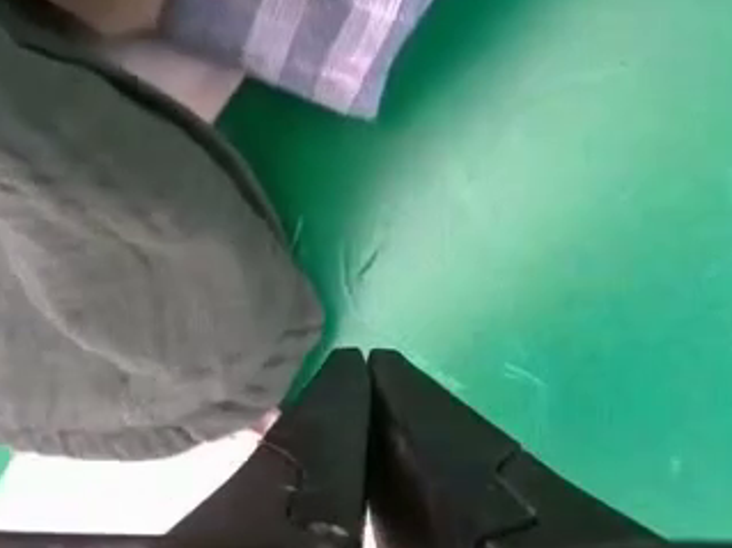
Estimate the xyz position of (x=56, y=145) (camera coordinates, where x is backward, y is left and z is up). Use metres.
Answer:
(-0.110, 0.048, 0.020)

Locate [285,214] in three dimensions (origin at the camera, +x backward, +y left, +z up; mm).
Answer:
(-169, 19, 14)

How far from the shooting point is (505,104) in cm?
15.5

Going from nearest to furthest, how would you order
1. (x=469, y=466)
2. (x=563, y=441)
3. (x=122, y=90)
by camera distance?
(x=469, y=466) → (x=122, y=90) → (x=563, y=441)

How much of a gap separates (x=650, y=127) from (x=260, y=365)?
0.09 meters

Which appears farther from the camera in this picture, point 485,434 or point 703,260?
point 703,260

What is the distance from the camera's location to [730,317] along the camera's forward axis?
0.14 m

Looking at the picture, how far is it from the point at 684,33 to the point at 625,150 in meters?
0.02

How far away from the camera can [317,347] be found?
0.17 m

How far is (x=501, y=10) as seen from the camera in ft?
0.51

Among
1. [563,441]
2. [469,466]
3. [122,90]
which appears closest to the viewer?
[469,466]

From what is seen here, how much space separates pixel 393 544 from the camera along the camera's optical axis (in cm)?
8.7

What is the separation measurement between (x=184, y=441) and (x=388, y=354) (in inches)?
3.20

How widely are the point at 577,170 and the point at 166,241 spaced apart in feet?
0.27

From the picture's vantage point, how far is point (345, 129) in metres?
0.17

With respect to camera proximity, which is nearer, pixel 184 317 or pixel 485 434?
pixel 485 434

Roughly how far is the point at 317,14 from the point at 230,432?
0.09m

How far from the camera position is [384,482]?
9.0 cm

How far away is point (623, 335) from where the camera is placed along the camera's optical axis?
150mm

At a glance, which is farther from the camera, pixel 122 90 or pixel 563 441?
pixel 563 441

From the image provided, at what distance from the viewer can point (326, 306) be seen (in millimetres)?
166

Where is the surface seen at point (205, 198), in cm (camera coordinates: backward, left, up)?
(-12.8, 2.9, 1.3)
